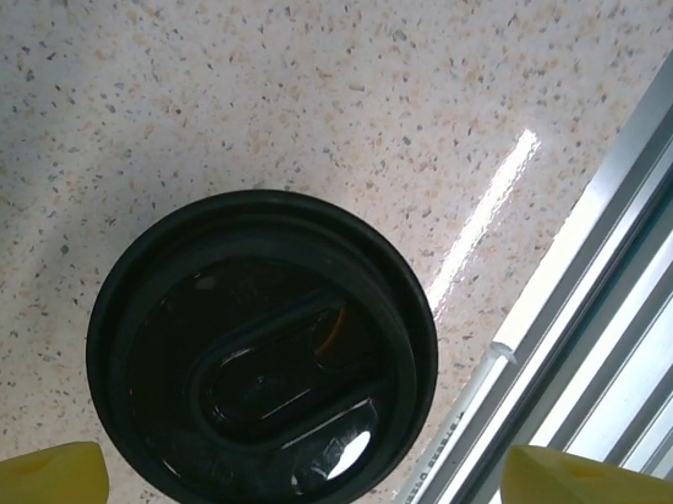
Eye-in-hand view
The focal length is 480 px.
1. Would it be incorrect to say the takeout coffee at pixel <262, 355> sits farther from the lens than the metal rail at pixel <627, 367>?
yes
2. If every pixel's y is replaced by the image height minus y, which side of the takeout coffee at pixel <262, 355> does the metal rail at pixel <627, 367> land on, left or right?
right
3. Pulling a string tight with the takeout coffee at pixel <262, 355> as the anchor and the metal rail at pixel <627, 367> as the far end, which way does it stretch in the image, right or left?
right
